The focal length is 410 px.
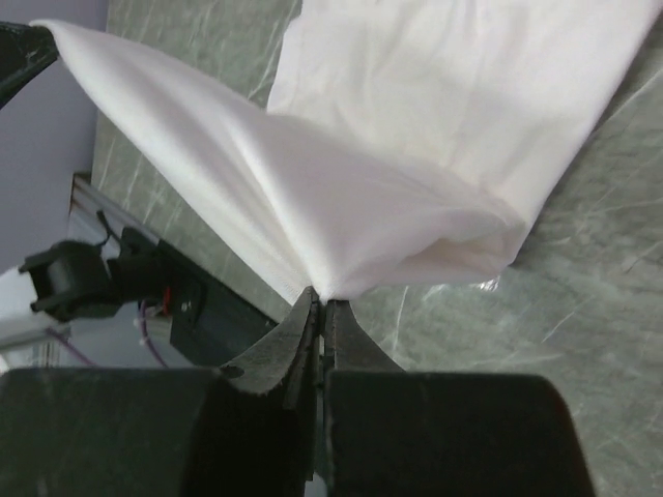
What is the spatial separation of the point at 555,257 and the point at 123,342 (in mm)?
636

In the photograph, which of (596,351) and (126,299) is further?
(126,299)

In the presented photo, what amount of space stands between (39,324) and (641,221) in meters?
0.555

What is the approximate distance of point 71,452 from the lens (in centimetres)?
3.0

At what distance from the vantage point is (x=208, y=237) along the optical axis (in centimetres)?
49.9

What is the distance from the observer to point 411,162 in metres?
0.316

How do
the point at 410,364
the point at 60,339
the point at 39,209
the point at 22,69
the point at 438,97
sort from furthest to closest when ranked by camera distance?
1. the point at 39,209
2. the point at 60,339
3. the point at 410,364
4. the point at 438,97
5. the point at 22,69

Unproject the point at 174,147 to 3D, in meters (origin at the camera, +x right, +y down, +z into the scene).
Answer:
(-0.069, -0.041, 0.168)

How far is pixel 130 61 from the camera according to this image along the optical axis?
194 mm

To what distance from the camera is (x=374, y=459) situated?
2.9 centimetres

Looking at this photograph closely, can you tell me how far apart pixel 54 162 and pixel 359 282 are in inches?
28.82

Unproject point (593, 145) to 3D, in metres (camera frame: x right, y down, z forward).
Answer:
(0.163, -0.065, 0.259)

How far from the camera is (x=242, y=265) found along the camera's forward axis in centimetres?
46.7

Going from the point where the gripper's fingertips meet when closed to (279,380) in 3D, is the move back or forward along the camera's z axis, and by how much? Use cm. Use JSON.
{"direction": "back", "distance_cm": 8.3}

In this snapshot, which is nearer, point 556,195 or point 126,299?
point 556,195

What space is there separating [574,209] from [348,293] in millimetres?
207

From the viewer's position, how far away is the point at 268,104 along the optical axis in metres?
0.416

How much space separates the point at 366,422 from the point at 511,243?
0.277 m

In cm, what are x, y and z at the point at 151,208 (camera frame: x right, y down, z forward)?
(-26.4, -5.3, 56.9)

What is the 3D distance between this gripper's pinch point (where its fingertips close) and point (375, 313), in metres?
0.226

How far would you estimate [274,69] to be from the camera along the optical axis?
41.3 cm

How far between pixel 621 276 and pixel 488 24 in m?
0.191

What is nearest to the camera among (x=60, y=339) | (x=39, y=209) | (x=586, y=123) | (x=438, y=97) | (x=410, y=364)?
(x=586, y=123)

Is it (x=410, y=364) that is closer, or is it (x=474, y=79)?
(x=474, y=79)

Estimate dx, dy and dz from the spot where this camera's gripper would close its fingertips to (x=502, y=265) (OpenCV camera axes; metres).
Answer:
(0.119, -0.005, 0.133)

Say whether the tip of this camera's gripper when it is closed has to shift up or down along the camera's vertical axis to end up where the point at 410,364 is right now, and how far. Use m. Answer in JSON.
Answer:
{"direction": "down", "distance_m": 0.084}

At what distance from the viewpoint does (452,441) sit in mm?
30
